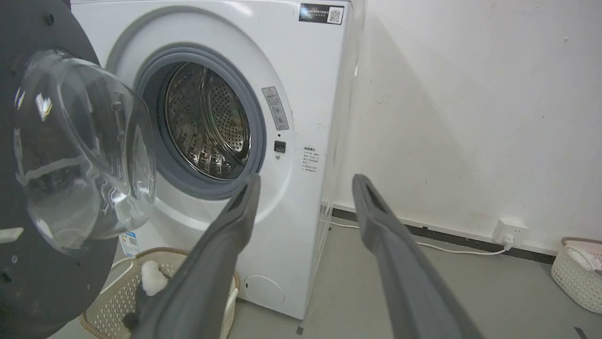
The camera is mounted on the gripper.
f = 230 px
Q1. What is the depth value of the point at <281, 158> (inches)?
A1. ~18 in

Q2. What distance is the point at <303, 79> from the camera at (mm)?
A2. ~382 mm

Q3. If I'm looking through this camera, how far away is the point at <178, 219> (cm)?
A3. ~59 cm

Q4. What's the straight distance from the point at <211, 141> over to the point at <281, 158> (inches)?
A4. ~17 in

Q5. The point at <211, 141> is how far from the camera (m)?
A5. ~0.79 m

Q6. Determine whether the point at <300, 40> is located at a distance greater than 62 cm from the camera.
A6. no

